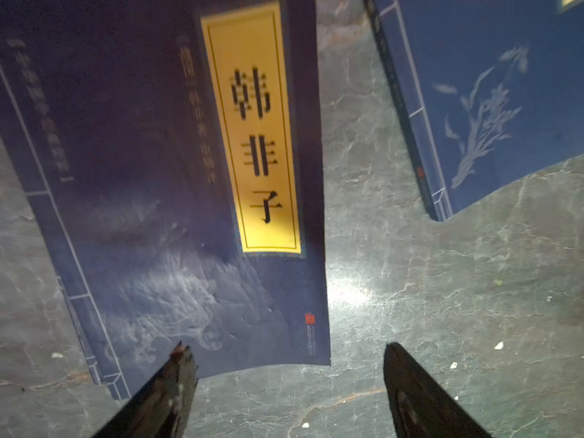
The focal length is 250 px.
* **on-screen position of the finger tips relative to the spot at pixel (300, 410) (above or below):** above
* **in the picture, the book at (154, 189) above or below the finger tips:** above
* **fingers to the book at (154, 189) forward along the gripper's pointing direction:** 5.2 cm
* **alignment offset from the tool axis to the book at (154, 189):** left 6.7 cm; up 4.4 cm
